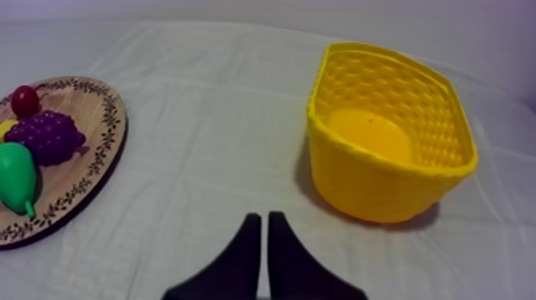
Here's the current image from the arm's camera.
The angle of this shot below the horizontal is 46°.
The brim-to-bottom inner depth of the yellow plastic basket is 102 millimeters.
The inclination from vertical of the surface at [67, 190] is 81°.
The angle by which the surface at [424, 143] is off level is 73°.
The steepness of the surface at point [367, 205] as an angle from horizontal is 84°.
